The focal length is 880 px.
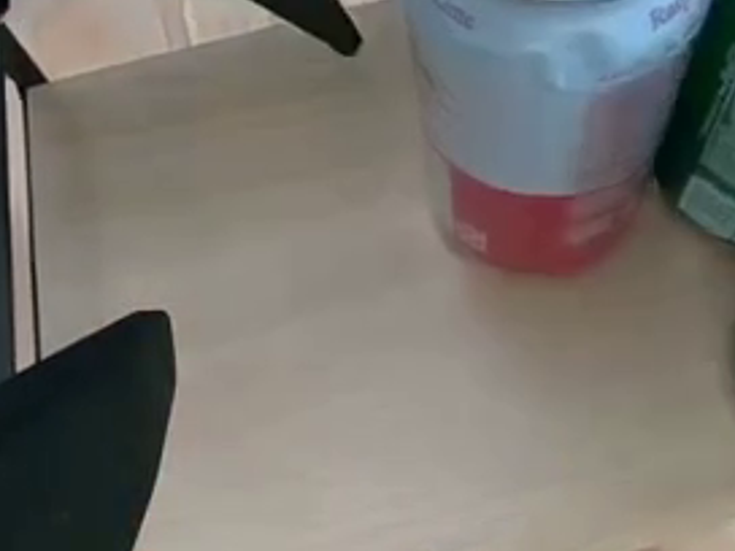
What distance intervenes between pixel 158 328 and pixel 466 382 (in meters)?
0.16

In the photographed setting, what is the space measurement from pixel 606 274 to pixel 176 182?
140 millimetres

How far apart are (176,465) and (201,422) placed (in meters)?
0.01

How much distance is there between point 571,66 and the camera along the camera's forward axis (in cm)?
16.1

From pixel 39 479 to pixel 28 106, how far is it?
0.26 metres

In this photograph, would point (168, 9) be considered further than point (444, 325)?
Yes

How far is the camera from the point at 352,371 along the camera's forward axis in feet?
0.84

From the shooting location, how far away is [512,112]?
17.6cm

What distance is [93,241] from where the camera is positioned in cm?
28.5

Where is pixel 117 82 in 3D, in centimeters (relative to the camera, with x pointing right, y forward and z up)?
(-8.6, 30.7, 6.8)

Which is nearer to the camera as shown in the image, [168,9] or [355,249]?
[355,249]

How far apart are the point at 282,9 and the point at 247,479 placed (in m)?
0.13

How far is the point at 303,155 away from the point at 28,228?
8.9 cm

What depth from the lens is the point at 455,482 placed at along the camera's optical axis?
24.1 centimetres

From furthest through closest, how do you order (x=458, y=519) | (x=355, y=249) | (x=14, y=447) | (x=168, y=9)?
1. (x=168, y=9)
2. (x=355, y=249)
3. (x=458, y=519)
4. (x=14, y=447)

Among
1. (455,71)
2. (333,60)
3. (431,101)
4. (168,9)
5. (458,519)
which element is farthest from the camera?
(168,9)

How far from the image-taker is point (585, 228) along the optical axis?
227 mm

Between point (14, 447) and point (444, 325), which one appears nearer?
point (14, 447)

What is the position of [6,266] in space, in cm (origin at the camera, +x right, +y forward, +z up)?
(-9.9, 24.9, 0.3)

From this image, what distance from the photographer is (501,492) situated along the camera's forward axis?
23.8cm

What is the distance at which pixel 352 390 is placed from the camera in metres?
0.25

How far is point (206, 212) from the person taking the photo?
0.928ft

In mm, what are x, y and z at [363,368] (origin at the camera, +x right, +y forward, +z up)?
(0, 256, -26)
